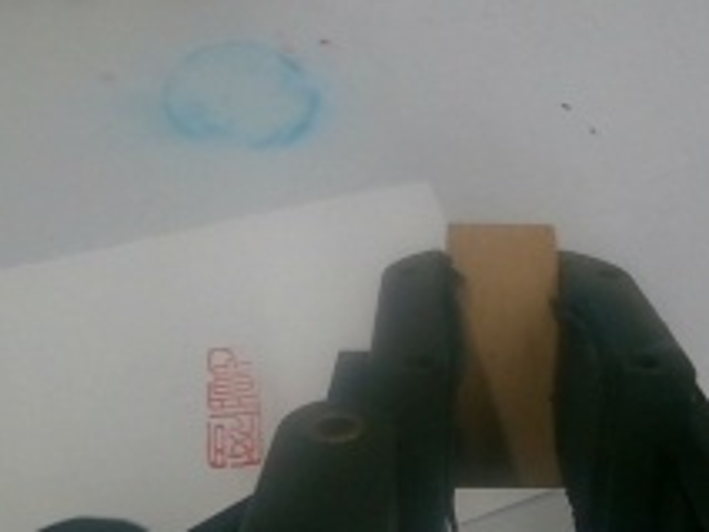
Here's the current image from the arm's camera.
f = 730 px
Under 0.1 m from the camera, the spot at [700, 48]?
a. Yes
b. No
Answer:
b
From the camera's point of view, is the spot at [132, 249] more than 0.5 m away?
a. No
b. Yes
Answer:
a
From this vantage point, how far off is the spot at [409, 232]?
a. 0.22 m
b. 1.90 m
c. 0.92 m
d. 0.44 m
Answer:
a
Can you tell if the spot at [15, 128] is more than 0.3 m away from the camera?
a. No
b. Yes
Answer:
a
Is the spot at [326, 249] nearer than 0.5 m to the camera or not?
a. Yes
b. No
Answer:
a
What depth does the camera see the spot at [663, 309] at?
a. 0.10 m
b. 0.05 m
c. 0.21 m
d. 0.41 m
Answer:
c
Check whether the distance from the camera to the spot at [633, 202] exceeds 0.1 m.
a. Yes
b. No
Answer:
a
